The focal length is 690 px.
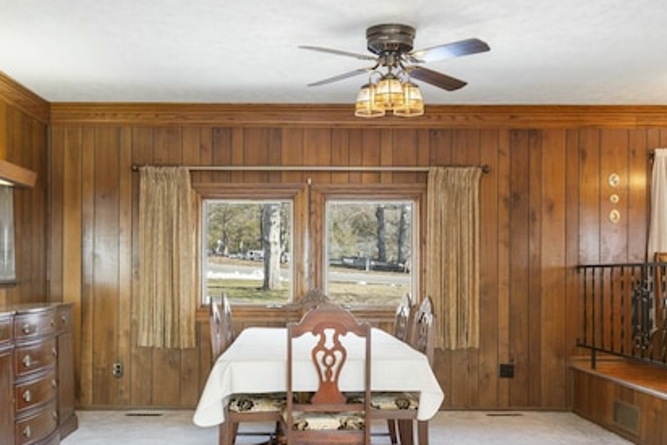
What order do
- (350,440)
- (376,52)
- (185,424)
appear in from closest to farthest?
(350,440), (376,52), (185,424)

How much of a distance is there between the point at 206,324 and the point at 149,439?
1291 mm

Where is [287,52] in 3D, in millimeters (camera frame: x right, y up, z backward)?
(-294, 1072, -4415)

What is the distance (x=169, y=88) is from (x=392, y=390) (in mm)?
3015

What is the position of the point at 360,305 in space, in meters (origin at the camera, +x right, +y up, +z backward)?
(0.23, -0.71, -5.91)

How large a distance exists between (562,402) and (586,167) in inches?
79.5

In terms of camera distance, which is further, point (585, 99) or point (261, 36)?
point (585, 99)

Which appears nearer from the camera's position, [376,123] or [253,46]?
[253,46]

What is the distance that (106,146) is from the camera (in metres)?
5.86

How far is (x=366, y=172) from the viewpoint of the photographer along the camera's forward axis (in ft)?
19.4

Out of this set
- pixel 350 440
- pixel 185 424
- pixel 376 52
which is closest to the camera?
pixel 350 440

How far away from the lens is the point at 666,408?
4.39m

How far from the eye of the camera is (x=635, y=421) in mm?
4745

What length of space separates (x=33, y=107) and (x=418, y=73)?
10.9ft

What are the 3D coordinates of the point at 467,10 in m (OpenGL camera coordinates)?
(0.70, 1.11, -3.71)

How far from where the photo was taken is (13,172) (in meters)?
4.82

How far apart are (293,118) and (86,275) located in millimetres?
2207

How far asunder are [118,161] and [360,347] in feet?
10.3

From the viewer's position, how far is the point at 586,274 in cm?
596

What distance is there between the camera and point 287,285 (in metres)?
5.92

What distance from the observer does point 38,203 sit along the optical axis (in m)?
5.62

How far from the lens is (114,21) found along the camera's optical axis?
383 centimetres

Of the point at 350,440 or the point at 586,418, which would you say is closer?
the point at 350,440
